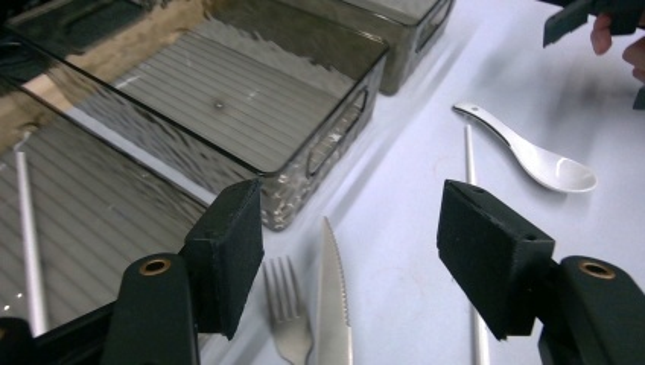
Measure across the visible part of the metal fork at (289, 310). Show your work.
Real size ~ 2.4 cm
Endpoints: (269, 314), (306, 308)
Apparent size = sqrt((306 - 269)**2 + (314 - 308)**2) = 37 px
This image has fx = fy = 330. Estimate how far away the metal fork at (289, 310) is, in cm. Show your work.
Distance = focal length * real size / apparent size = 330 * 2.4 / 37 = 21.4 cm
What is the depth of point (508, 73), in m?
0.356
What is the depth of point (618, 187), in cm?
28.2
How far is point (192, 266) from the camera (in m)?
0.069
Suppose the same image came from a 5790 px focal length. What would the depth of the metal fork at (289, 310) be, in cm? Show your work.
Distance = focal length * real size / apparent size = 5790 * 2.4 / 37 = 375.6 cm
